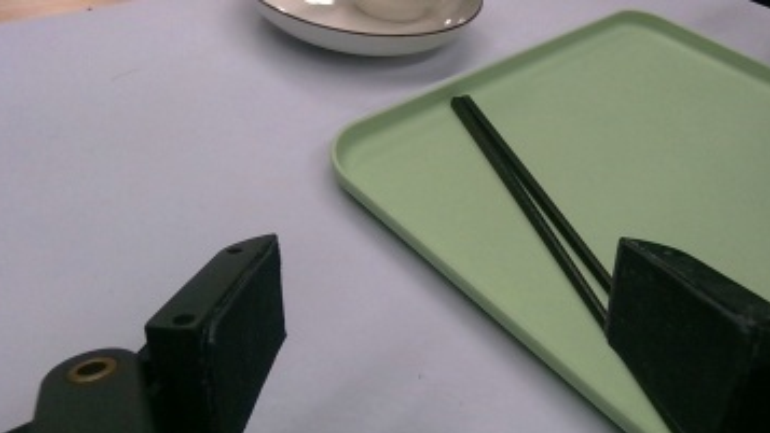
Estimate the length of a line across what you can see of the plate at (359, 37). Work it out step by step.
Physical size ≈ 12.4 cm
Opposite edges: (279, 28), (464, 28)
Apparent size = 464 - 279 = 185 px
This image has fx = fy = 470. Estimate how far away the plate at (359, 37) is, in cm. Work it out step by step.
Depth = focal length × physical size / apparent size = 470 × 12.4 / 185 = 31.5 cm
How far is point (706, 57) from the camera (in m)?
0.41
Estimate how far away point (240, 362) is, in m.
0.08
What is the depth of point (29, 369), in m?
0.16
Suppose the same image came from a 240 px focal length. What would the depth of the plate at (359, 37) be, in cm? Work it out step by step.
Depth = focal length × physical size / apparent size = 240 × 12.4 / 185 = 16.1 cm
